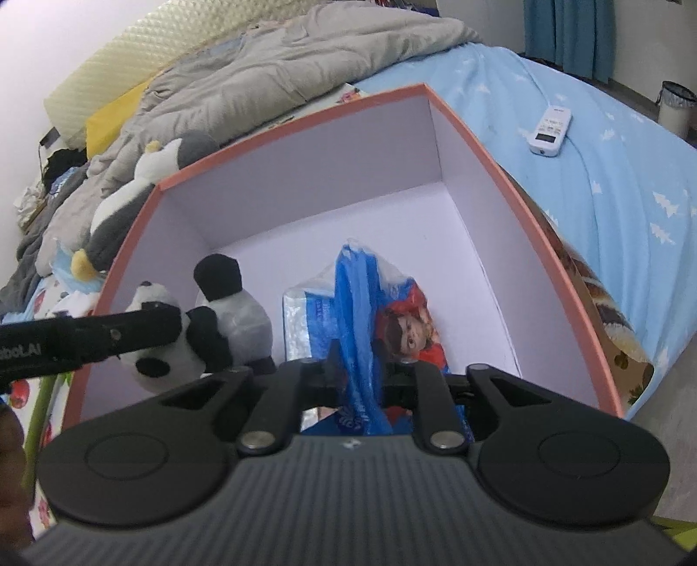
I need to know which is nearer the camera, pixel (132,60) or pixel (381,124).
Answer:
pixel (381,124)
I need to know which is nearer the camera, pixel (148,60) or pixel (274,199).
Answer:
pixel (274,199)
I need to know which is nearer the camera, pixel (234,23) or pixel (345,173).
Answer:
pixel (345,173)
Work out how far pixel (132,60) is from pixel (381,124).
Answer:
187.6 centimetres
